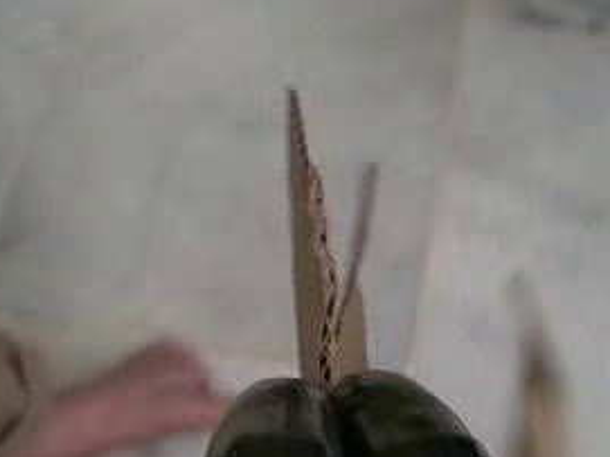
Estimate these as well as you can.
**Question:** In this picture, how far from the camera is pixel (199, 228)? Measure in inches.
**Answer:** 29.5

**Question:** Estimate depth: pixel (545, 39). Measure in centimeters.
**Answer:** 71.6

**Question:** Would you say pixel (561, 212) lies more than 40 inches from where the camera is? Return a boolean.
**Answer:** False

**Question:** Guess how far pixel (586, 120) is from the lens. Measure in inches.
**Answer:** 27.3

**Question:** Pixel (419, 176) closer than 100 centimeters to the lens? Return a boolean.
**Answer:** True

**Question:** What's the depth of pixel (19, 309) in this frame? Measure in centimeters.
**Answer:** 77.9

